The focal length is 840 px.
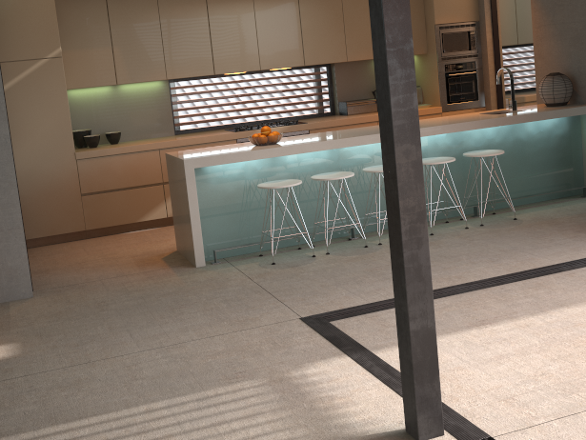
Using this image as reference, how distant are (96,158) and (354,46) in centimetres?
319

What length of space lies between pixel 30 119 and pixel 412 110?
5.92 metres

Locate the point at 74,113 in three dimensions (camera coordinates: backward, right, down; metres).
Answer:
(-9.09, -2.34, -1.15)

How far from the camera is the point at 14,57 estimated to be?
823cm

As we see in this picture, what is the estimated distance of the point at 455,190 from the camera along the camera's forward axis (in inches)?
290

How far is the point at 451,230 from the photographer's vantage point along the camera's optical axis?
24.3ft

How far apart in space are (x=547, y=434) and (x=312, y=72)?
7.08 metres

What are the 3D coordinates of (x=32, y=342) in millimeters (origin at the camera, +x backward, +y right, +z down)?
(-5484, -1655, 775)

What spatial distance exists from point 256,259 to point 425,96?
4059mm

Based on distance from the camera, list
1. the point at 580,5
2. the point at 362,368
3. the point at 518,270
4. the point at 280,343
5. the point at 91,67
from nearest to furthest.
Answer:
the point at 362,368, the point at 280,343, the point at 518,270, the point at 580,5, the point at 91,67

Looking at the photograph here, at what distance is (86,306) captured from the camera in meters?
6.20

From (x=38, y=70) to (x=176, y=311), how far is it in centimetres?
368

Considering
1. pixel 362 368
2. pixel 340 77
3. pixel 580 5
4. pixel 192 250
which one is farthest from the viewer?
pixel 340 77

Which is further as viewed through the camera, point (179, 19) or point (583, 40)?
point (179, 19)

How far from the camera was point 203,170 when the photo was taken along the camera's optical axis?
7.09 meters

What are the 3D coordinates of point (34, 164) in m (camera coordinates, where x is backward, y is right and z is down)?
(-8.44, -2.56, -0.56)

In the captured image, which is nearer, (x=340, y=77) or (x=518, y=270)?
(x=518, y=270)

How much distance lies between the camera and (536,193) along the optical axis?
8.09 m

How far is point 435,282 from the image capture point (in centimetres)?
585

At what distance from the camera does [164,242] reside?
818 cm

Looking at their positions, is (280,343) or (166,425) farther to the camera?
(280,343)

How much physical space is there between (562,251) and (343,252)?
1755mm

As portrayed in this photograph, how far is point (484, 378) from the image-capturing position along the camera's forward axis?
4.18 meters
